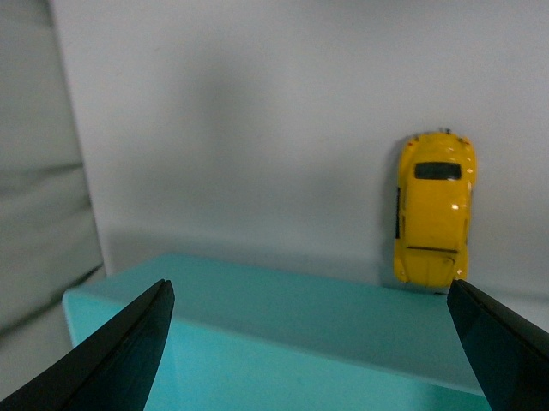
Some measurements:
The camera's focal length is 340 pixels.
The object referred to as the yellow beetle toy is roughly 0.10 m long.
Between the yellow beetle toy and the white table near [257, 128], the one closer to the camera is the yellow beetle toy.
The Euclidean distance from the yellow beetle toy near [433, 210] to the white table measures 0.14 m.
